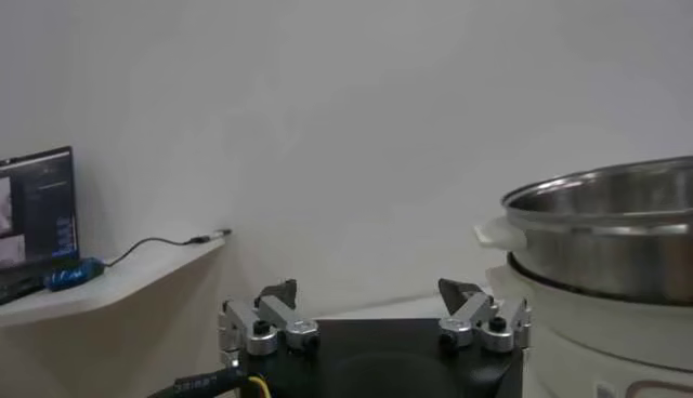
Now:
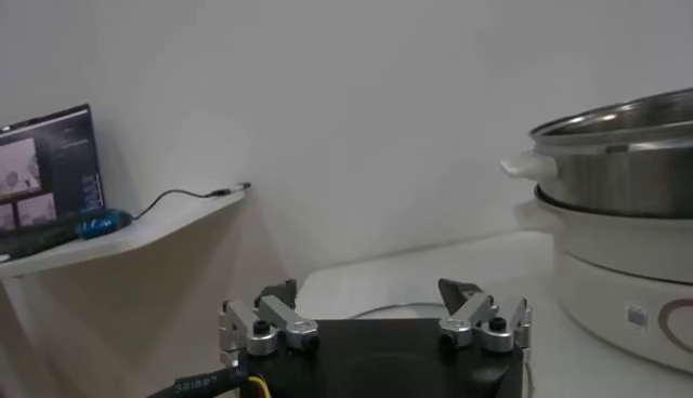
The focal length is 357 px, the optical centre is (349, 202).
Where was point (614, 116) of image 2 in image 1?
[580, 183]
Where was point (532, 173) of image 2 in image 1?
[502, 244]
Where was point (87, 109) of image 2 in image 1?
[69, 151]
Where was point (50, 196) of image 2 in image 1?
[21, 238]
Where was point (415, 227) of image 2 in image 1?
[395, 278]
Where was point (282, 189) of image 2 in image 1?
[262, 237]
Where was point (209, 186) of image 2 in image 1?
[188, 234]
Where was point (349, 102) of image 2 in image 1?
[332, 154]
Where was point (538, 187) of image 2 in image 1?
[511, 254]
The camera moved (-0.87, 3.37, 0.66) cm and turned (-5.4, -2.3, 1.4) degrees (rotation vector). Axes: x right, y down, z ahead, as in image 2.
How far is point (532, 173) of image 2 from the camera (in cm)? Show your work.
Same point in image 1: (502, 244)
Lens distortion: small
Without the rotation = (502, 244) rotated by (5.4, 2.3, -1.4) degrees = (519, 207)
Shift in y = 207 - 173 = 34 px
Pixels from centre = 207 - 202 = 5 px
Depth = (focal length · move down - pixels from centre · move ahead) / shift = (357 · 3.37 - 5 · 0.66) / 34 = (1203.09 - 3.3) / 34 = 1199.79 / 34 = 35.3 cm
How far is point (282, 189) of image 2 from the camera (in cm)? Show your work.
Same point in image 1: (262, 237)
Lens distortion: small
Without the rotation = (262, 237) rotated by (5.4, 2.3, -1.4) degrees = (278, 205)
Shift in y = 205 - 189 = 16 px
Pixels from centre = 205 - 202 = 3 px
Depth = (focal length · move down - pixels from centre · move ahead) / shift = (357 · 3.37 - 3 · 0.66) / 16 = (1203.09 - 1.98) / 16 = 1201.11 / 16 = 75.1 cm
